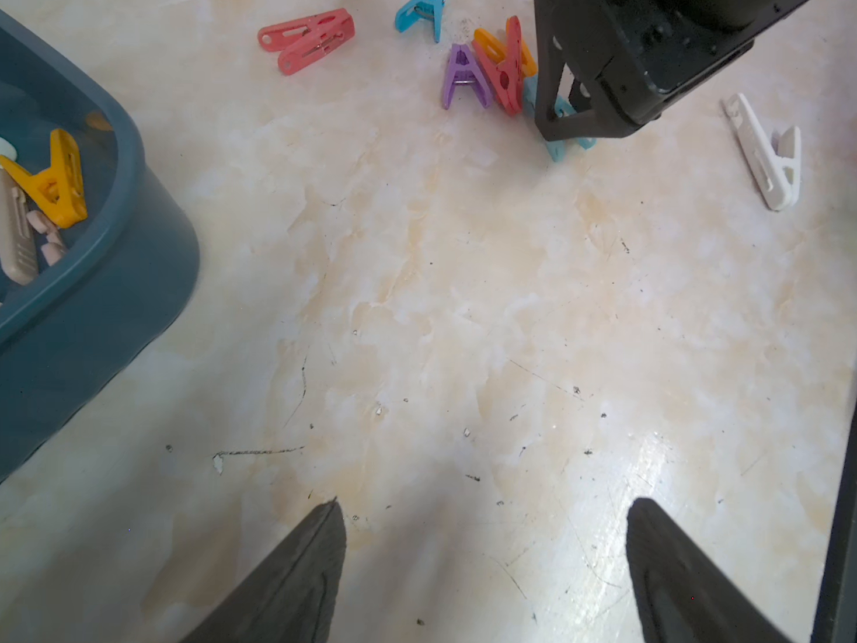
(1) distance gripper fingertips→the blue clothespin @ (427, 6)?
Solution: 295 millimetres
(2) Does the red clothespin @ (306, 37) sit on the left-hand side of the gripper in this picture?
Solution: yes
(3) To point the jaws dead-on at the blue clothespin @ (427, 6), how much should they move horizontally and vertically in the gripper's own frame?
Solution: left by 34 millimetres, then up by 138 millimetres
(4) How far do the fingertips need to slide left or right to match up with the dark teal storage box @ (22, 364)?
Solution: left by 141 millimetres
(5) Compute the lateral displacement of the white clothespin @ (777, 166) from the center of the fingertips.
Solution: right by 178 millimetres
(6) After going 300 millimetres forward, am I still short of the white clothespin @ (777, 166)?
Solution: no
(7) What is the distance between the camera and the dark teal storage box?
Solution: 121 millimetres
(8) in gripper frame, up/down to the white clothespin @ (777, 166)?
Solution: up by 52 millimetres
